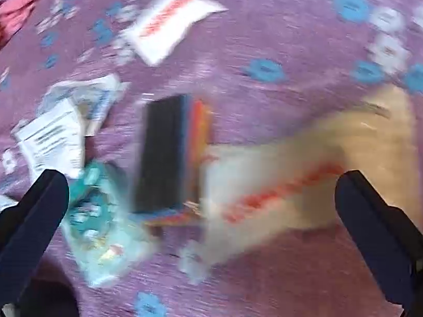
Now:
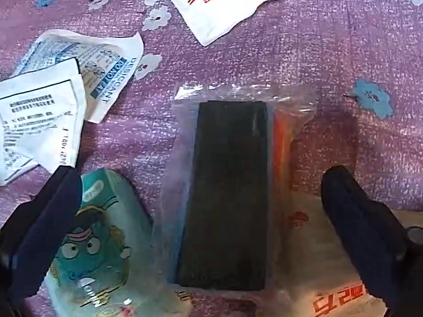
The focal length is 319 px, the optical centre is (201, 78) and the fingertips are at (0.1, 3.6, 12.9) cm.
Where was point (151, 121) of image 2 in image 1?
[127, 126]
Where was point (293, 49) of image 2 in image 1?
[210, 52]
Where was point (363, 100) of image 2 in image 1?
[257, 74]
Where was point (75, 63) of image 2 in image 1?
[71, 100]
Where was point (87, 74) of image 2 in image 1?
[81, 106]
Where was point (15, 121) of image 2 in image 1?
[41, 151]
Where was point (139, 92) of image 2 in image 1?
[118, 109]
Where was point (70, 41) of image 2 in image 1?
[69, 87]
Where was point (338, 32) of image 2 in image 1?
[242, 29]
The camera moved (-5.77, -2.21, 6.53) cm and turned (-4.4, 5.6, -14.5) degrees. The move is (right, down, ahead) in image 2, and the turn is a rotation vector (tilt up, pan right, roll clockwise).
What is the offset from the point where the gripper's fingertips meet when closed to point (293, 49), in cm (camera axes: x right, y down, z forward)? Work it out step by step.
In image 1: (210, 52)
Lens distortion: small
Without the rotation = (210, 52) rotated by (4.4, -5.6, 14.5) degrees = (188, 27)
Disparity in x = 188 - 293 = -105 px
Pixels from centre = 188 - 201 = -13 px
Depth = (focal length * move right - pixels from centre * move ahead) / disparity = (319 * (-5.77) - (-13) * 6.53) / (-105) = (-1840.63 - (-84.89)) / (-105) = -1755.74 / (-105) = 16.7 cm
Right of the camera: about 5.0 cm
Down from the camera: about -1.6 cm
From the fingertips = (right, down, depth) - fingertips = (5.0, -1.6, 16.7) - (0.1, 3.6, 12.9) = (4.9, -5.2, 3.8) cm
Would the fingertips close on that exact spot? no
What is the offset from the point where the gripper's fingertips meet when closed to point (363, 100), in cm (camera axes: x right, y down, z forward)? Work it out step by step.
In image 1: (257, 74)
Lens distortion: too large to triangulate
Estimated depth: about 13.8 cm
Right of the camera: about 7.7 cm
Down from the camera: about 1.0 cm
From the fingertips = (right, down, depth) - fingertips = (7.7, 1.0, 13.8) - (0.1, 3.6, 12.9) = (7.6, -2.6, 0.9) cm
Would the fingertips close on that exact spot? no
